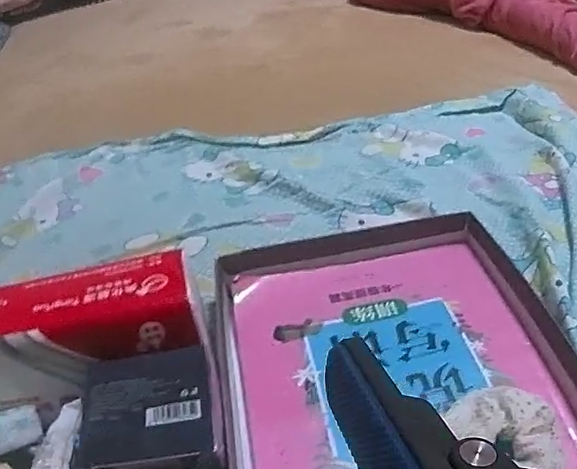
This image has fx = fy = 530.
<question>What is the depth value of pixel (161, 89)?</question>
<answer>Approximately 0.836m</answer>
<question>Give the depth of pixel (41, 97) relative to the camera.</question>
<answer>Approximately 0.875m</answer>
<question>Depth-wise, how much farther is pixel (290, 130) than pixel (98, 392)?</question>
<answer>Approximately 0.394m</answer>
